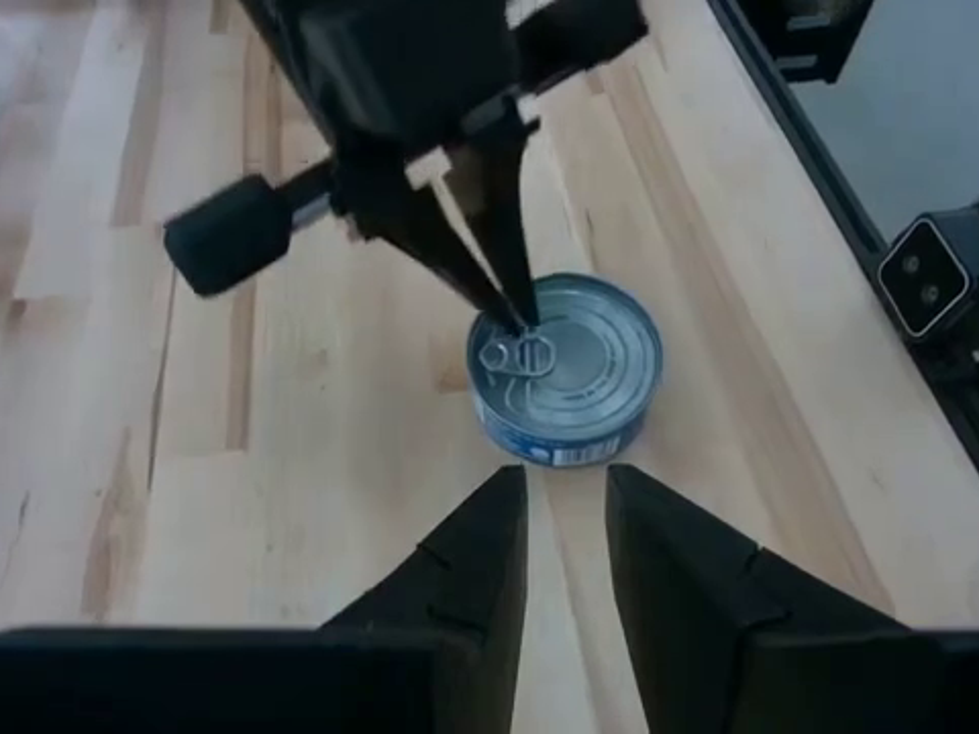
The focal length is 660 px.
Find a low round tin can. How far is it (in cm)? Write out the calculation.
Position in the image: (565, 378)
Edge pixels: (468, 370), (661, 370)
Span in pixels = 661 - 468 = 193 px
True span ≈ 8.3 cm
Distance = focal length · true span / span in pixels = 660 · 8.3 / 193 = 28.4 cm
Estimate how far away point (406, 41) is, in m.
0.17
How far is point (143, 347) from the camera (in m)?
0.33
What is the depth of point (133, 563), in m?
0.28
